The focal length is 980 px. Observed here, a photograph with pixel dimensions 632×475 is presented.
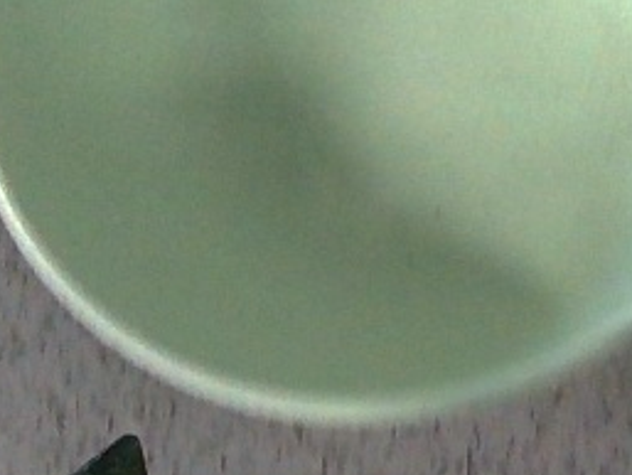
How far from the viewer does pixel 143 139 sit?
184mm

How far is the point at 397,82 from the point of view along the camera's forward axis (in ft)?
0.663

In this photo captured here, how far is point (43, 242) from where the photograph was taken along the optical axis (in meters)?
0.155

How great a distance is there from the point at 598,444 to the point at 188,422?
0.082m

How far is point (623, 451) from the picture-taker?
0.177 m

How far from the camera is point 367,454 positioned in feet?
0.626

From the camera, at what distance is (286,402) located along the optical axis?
13.9 cm

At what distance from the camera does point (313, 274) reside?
19.2 cm

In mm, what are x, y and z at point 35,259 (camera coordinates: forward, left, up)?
(153, 41, -3)

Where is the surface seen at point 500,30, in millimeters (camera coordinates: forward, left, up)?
(197, -38, 42)

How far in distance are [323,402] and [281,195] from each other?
75 mm

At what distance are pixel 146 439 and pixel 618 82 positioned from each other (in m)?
0.118

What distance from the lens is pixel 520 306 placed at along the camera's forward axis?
177mm

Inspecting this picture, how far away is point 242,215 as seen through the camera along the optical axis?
7.74 inches

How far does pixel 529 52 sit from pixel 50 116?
92 millimetres

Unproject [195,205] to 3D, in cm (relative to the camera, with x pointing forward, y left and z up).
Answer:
(18.7, 2.2, 0.6)

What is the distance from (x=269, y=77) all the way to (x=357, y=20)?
2.2 centimetres
